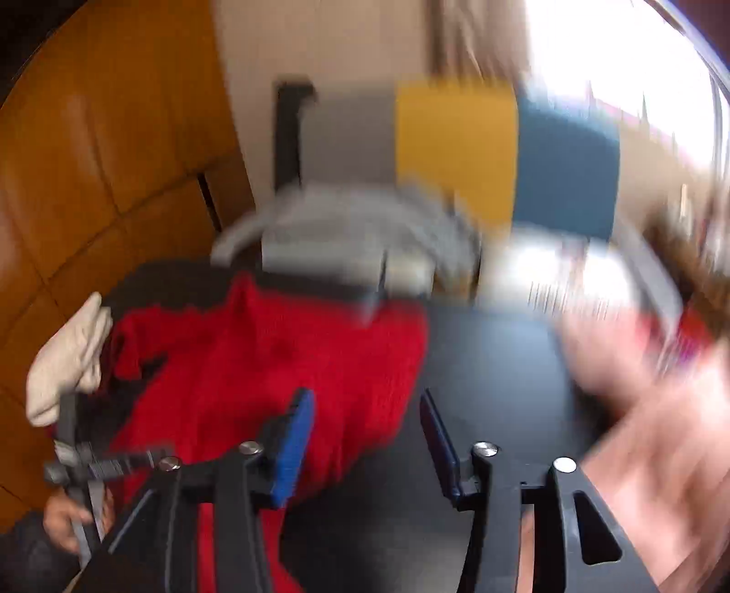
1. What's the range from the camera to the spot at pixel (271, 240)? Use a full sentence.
The spot at pixel (271, 240) lies at roughly 77.7cm from the camera.
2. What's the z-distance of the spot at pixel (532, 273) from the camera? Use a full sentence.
The range from the camera to the spot at pixel (532, 273) is 58.0cm.
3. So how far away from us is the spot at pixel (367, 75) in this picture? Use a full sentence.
The camera sees the spot at pixel (367, 75) at a depth of 80.3cm.
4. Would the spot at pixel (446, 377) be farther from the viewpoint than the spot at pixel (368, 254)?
Nope
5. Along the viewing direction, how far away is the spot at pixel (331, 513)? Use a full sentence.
Judging by eye, the spot at pixel (331, 513) is 22.0cm from the camera.
